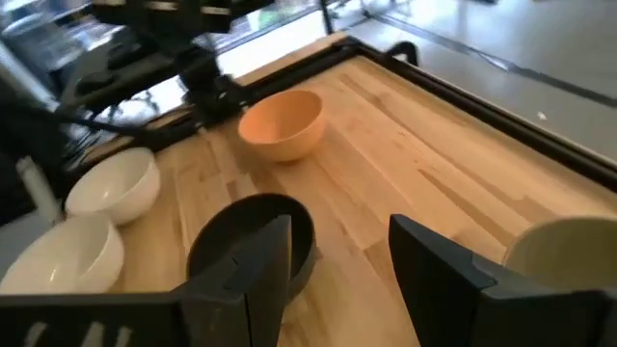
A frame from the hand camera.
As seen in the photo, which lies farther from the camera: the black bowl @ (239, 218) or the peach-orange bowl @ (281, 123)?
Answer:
peach-orange bowl
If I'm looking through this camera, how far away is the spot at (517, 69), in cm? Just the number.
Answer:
221.6
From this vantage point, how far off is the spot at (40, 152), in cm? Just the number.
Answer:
61.7
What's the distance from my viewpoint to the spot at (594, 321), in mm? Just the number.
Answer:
37
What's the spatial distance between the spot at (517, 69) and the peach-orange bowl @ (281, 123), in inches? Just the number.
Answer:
90.9
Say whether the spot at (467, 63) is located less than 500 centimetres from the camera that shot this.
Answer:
yes
